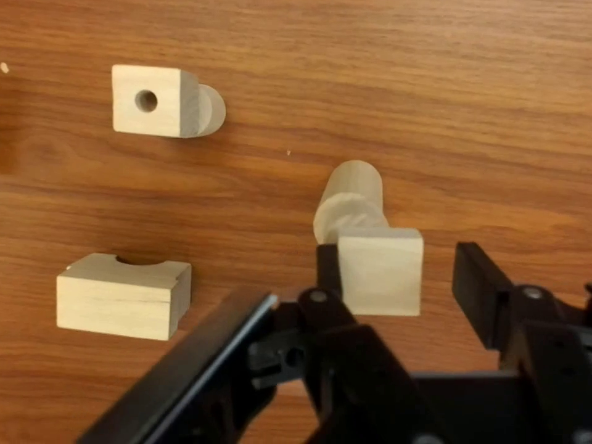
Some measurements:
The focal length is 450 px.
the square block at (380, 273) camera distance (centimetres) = 16
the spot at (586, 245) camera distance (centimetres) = 25
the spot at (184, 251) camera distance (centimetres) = 28
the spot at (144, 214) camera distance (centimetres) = 28
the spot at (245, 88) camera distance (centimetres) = 26
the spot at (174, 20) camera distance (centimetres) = 26
